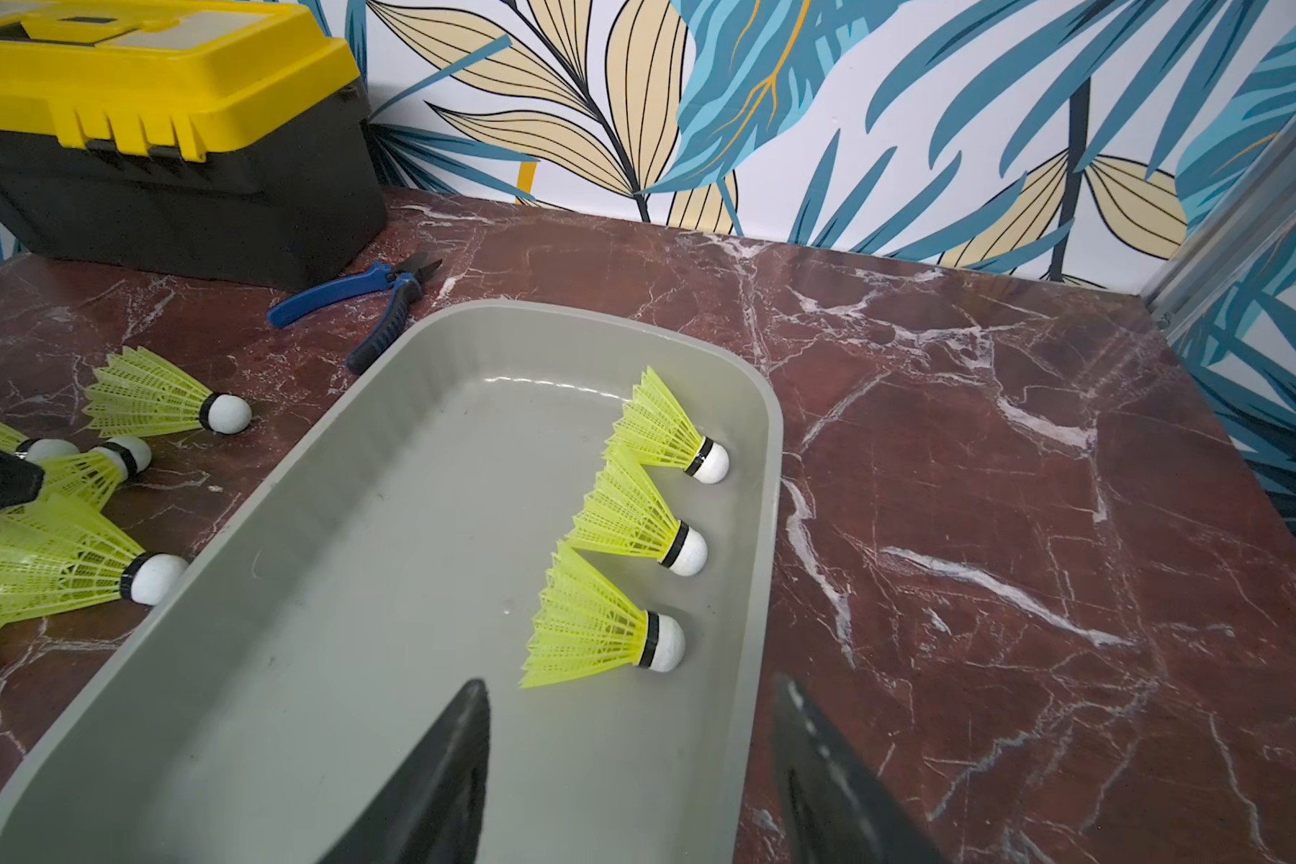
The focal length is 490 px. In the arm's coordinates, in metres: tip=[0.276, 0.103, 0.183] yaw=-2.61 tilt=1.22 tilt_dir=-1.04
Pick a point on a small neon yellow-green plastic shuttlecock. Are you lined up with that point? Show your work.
Small neon yellow-green plastic shuttlecock: at (656, 430)
Going straight down, the gripper lands at: (627, 822)
Offset right in the image ≈ 0.016 m
Offset up in the image ≈ 0.180 m
Image right, in the arm's axes = (cos(yaw), sin(yaw)) = (cos(-2.61), sin(-2.61)) = (-0.862, -0.507)
Image up, in the arm's axes = (-sin(yaw), cos(yaw)) = (0.507, -0.862)
Move = offset right × image right + offset up × image up = 0.016 × (-0.862, -0.507) + 0.180 × (0.507, -0.862) = (0.077, -0.163) m
Target = tip + move = (0.276, 0.103) + (0.077, -0.163) = (0.353, -0.060) m
Length of the move = √(0.077² + (-0.163)²) = 0.180 m
Lined up (within 0.02 m)? 0.180 ≥ 0.02, so no
